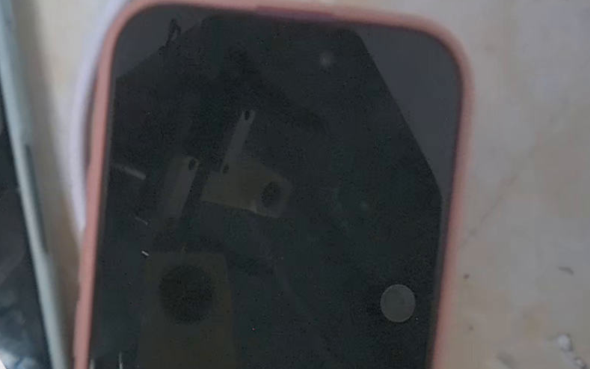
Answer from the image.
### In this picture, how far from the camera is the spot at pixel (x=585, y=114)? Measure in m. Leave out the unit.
0.130

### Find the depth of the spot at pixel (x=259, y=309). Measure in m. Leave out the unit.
0.100

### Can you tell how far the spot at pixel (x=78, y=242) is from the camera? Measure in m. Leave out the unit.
0.103

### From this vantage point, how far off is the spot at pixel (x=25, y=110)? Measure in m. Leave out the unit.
0.103

